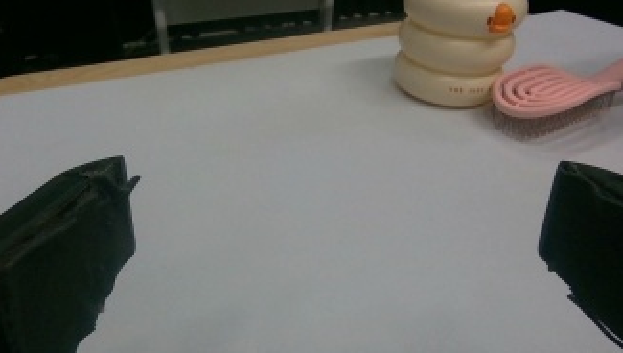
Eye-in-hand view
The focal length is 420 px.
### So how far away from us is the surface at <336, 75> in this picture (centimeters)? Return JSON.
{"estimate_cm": 42.8}

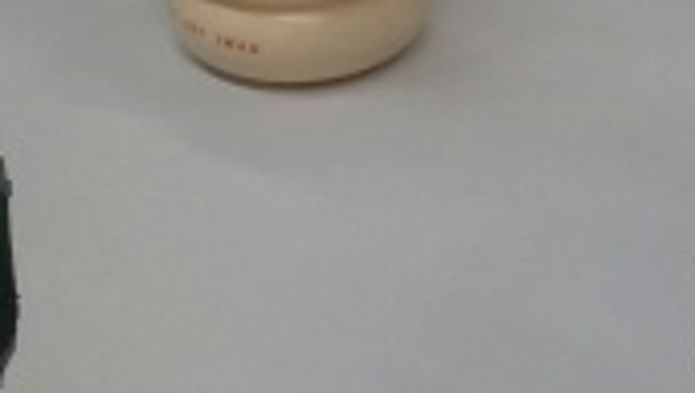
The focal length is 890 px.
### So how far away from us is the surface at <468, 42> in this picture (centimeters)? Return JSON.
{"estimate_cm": 35.3}

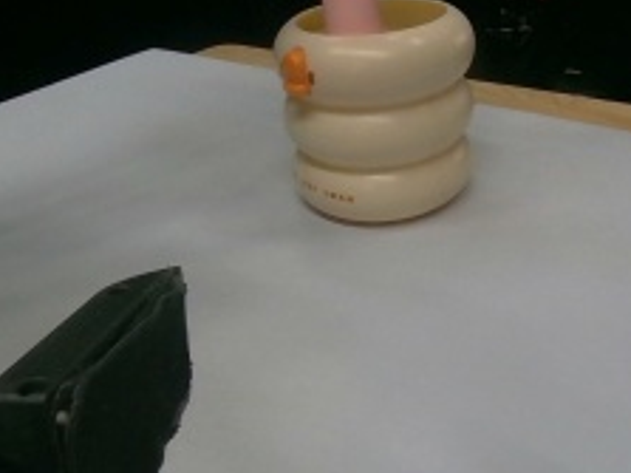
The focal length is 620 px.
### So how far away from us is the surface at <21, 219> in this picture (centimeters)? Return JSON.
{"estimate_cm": 39.5}

